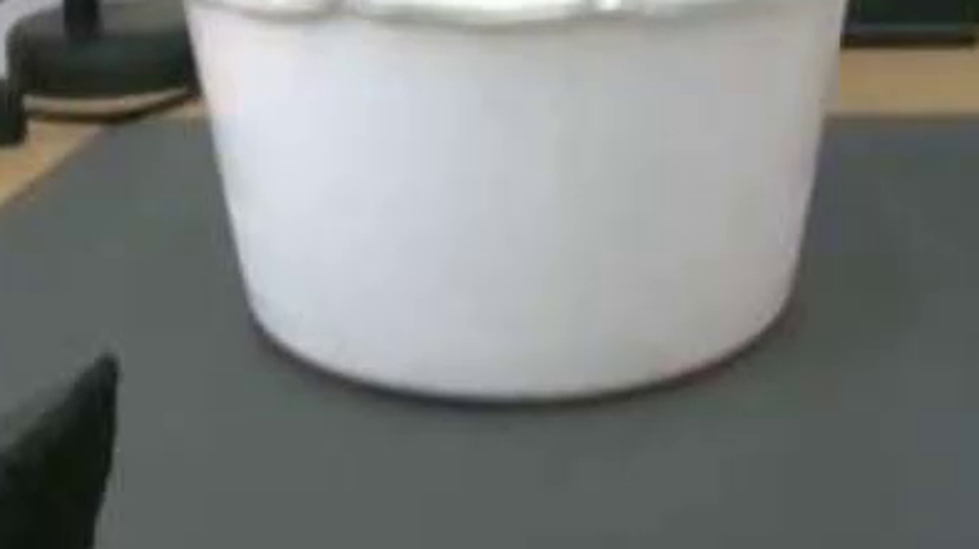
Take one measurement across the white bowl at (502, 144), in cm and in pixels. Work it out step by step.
Physical size ~ 18.6 cm
Edge pixels: (217, 144), (816, 144)
Size in the image = 816 - 217 = 599 px
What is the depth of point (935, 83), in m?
0.68
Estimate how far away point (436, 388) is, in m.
0.37
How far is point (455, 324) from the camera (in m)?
0.36
